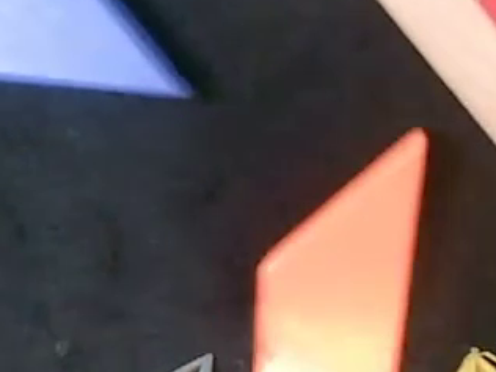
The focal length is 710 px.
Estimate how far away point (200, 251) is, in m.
0.131
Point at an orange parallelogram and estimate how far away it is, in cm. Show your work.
Position in the image: (338, 313)
Edges: (255, 305), (406, 324)
Size in pixels = sqrt((406 - 255)**2 + (324 - 305)**2) = 152 px
Actual size ~ 2.7 cm
Distance from the camera = focal length * actual size / size in pixels = 710 * 2.7 / 152 = 12.6 cm
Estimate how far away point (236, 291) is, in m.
0.132
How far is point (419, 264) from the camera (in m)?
0.126
